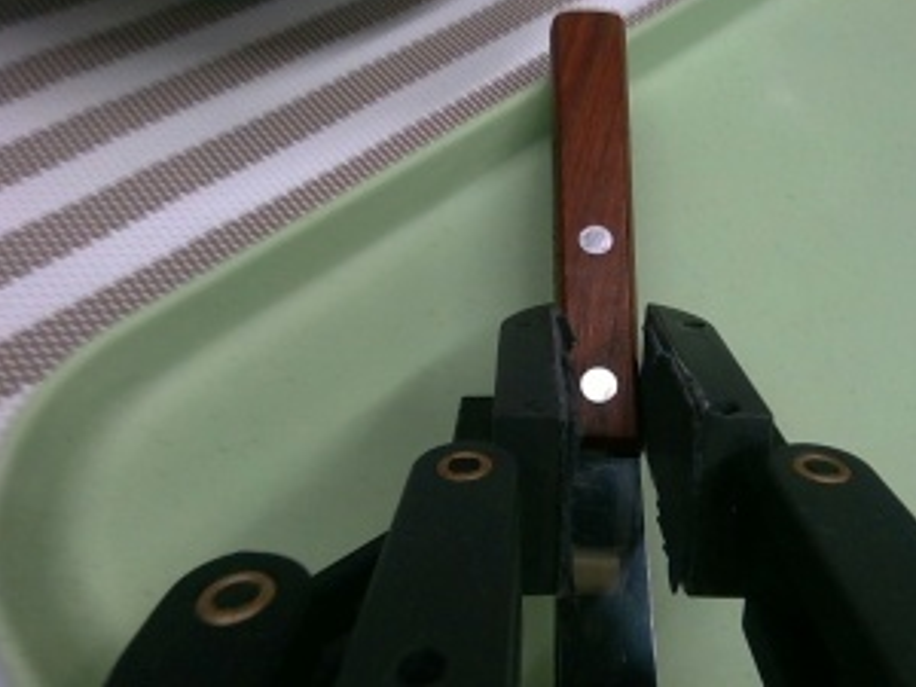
> Would you mind estimating how wide the reddish-brown handle is in centimetres?
1.2 cm
> Camera distance of the striped placemat?
A. 14.8 cm B. 7.4 cm
A
> Which lies at the greater depth: the plate located at [914, 166] or the reddish-brown handle?
A. the reddish-brown handle B. the plate
B
